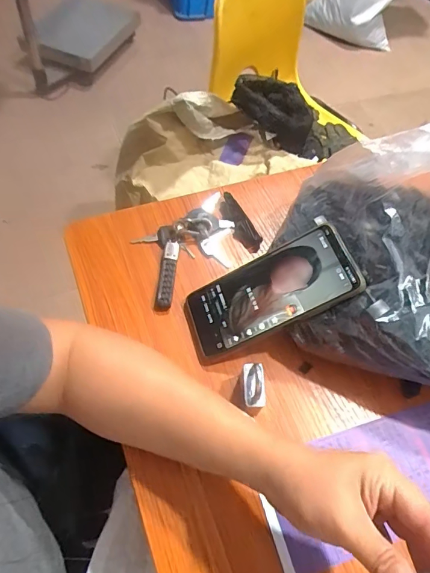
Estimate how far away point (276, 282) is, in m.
0.391
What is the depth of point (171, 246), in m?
0.453
